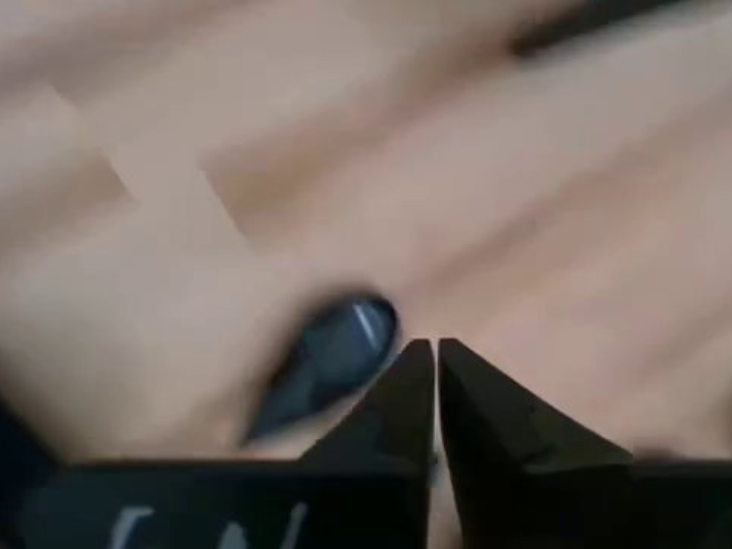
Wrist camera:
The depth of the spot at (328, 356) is 8.7 inches.
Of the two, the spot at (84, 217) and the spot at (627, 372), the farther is the spot at (627, 372).
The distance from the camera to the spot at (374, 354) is 9.2 inches.
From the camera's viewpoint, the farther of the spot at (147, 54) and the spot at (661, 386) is the spot at (661, 386).
